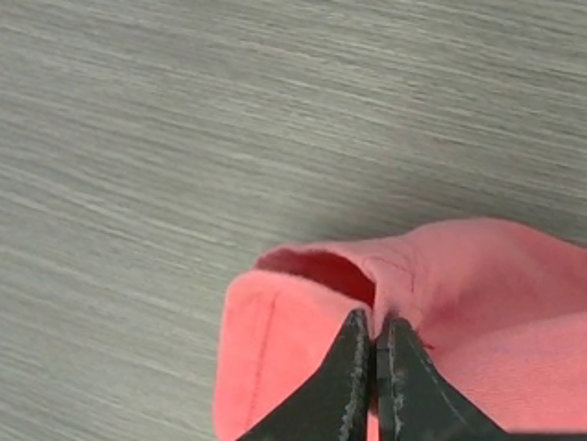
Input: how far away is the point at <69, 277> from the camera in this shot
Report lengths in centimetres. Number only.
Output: 36
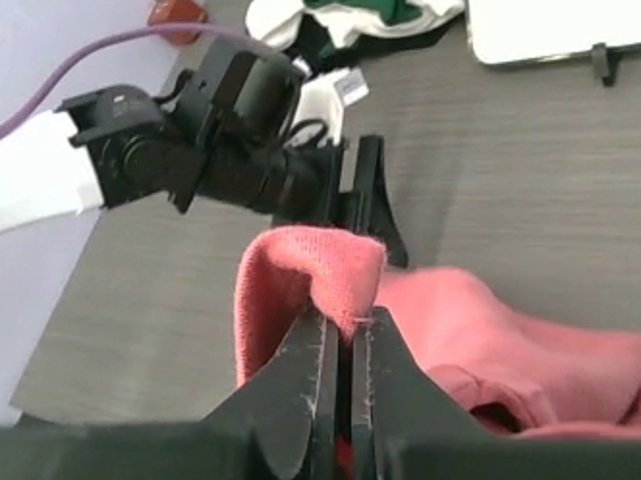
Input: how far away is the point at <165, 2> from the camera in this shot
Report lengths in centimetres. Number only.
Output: 110
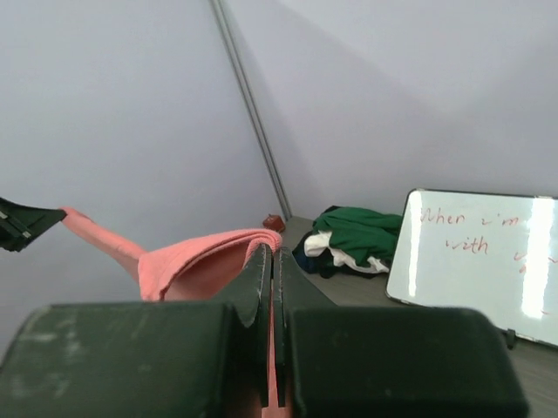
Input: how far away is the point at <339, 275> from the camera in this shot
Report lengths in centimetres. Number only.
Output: 101
